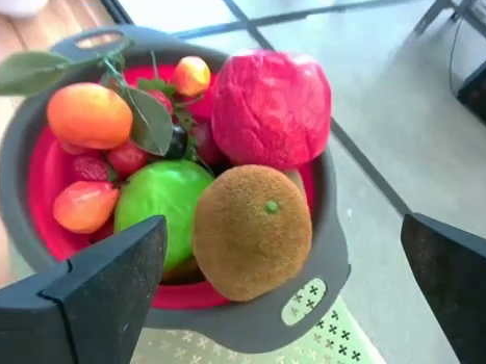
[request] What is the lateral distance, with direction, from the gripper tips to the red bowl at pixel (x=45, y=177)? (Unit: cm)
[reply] Approximately 13.8 cm to the left.
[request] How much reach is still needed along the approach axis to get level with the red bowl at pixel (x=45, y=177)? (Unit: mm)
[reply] The red bowl at pixel (x=45, y=177) is 89 mm ahead.
